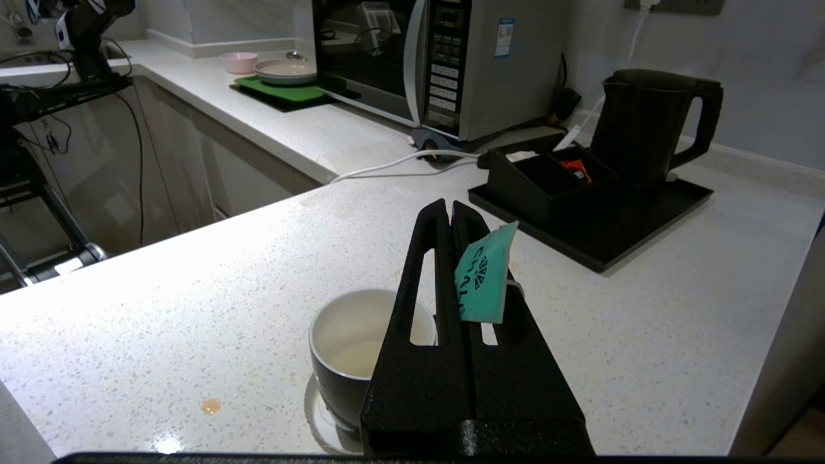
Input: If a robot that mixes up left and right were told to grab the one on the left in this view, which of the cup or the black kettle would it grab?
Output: The black kettle.
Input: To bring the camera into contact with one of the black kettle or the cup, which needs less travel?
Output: The cup.
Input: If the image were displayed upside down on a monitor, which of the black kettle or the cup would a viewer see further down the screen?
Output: The black kettle.
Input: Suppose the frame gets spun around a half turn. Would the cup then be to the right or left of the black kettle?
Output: Right.
